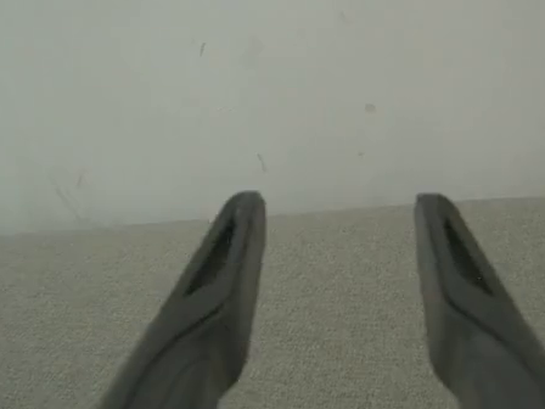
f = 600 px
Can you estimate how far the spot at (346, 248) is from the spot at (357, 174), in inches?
8.9 inches
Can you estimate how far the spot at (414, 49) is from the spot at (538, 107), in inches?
4.8 inches
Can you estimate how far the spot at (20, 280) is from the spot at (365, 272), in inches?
9.9 inches
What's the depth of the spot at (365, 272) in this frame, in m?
0.356 meters
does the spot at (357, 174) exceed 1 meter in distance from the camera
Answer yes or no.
No
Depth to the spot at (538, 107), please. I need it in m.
0.505 meters
